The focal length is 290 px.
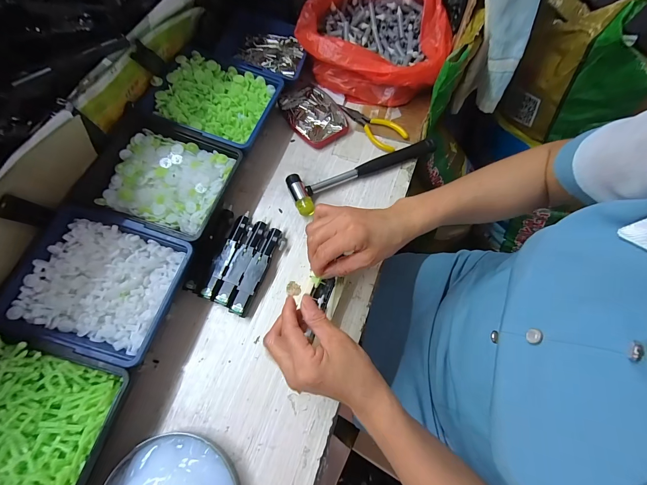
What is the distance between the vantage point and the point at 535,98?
0.493 metres

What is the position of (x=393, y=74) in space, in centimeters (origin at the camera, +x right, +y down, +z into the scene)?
(10.3, -24.9, 43.0)

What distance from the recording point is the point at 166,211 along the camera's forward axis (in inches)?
14.87

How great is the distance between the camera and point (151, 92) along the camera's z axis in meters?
0.413

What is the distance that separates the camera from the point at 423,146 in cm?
44.3

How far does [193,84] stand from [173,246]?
0.253 meters

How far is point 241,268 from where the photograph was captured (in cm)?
37.3

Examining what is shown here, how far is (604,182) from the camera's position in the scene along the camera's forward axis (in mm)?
250

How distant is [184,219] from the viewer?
1.236ft

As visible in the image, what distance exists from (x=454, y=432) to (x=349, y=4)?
67.8 cm

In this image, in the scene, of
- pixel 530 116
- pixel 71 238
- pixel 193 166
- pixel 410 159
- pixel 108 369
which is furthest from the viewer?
pixel 530 116

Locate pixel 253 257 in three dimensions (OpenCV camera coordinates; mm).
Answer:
(-91, 19, 377)

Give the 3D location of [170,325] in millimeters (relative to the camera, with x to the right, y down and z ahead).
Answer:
(-194, 106, 367)

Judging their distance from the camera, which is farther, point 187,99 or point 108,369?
point 187,99

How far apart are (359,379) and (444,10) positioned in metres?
0.552

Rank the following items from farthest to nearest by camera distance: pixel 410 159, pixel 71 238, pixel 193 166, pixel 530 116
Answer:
1. pixel 530 116
2. pixel 410 159
3. pixel 193 166
4. pixel 71 238

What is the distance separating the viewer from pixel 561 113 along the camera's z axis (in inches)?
18.83

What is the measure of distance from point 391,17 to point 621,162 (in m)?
0.439

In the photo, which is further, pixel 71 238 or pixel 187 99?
pixel 187 99

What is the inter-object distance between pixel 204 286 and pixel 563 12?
738mm

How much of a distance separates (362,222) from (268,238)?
154 mm

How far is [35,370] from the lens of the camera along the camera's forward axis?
0.979 feet

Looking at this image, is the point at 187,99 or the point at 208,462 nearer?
the point at 208,462
